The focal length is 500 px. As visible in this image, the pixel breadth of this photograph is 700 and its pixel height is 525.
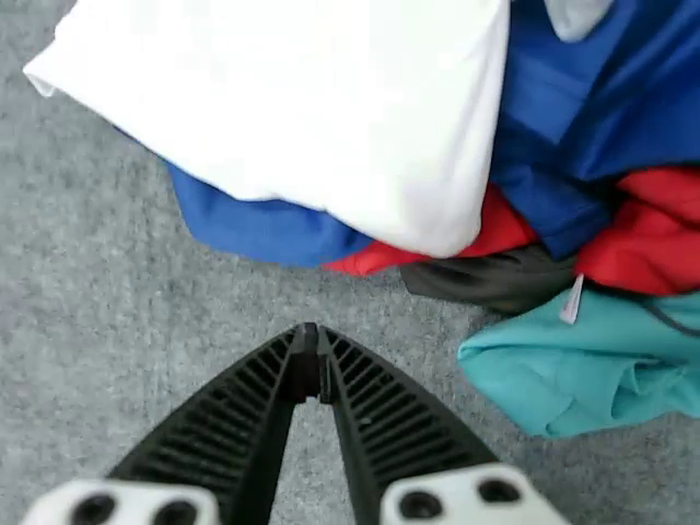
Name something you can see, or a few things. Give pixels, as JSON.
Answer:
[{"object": "white shirt", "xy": [318, 109]}]

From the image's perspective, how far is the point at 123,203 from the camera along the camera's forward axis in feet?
0.789

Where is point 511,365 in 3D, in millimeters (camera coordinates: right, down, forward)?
(73, 45, 208)

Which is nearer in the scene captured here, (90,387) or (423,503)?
(423,503)

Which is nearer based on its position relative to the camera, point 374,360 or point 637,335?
point 374,360

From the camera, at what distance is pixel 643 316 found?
0.182 meters

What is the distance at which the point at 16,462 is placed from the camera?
263mm

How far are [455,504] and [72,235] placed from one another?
0.757 ft

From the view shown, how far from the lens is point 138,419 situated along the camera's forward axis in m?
0.254

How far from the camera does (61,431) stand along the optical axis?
25.8 centimetres

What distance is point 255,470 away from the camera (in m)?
0.089

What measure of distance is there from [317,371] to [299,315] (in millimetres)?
121

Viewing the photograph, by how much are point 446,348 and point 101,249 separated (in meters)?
0.174

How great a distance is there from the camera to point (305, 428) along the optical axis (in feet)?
0.808

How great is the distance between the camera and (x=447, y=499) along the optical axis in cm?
7.2

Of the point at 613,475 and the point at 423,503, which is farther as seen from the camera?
the point at 613,475

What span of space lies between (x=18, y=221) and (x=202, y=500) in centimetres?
22.7

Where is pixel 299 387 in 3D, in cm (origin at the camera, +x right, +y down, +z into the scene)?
(-0.9, 3.2, 12.0)
